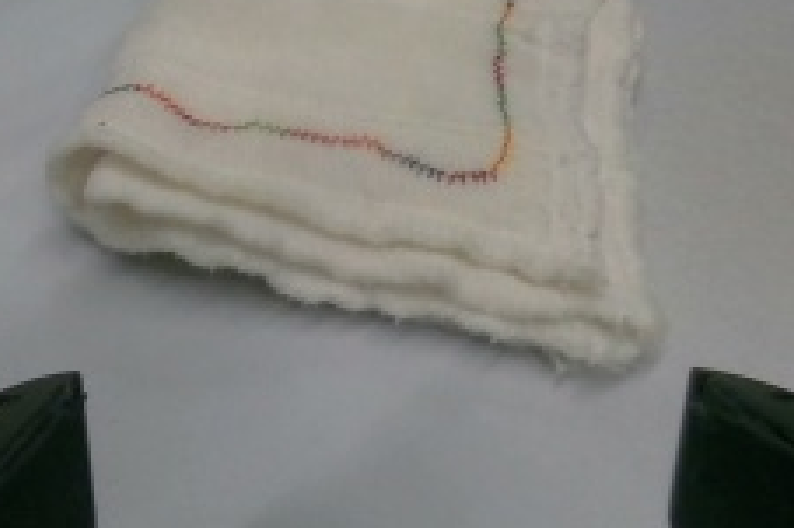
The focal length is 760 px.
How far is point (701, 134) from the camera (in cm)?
22.6
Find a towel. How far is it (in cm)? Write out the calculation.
Pixel: (348, 138)
Opposite edges: (119, 55), (629, 179)
Apparent span = √((629 − 119)² + (179 − 55)²) = 525 px
Actual span ≈ 13.6 cm
Depth = focal length × actual span / apparent span = 760 × 13.6 / 525 = 19.7 cm
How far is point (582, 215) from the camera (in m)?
0.18
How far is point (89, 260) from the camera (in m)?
0.18
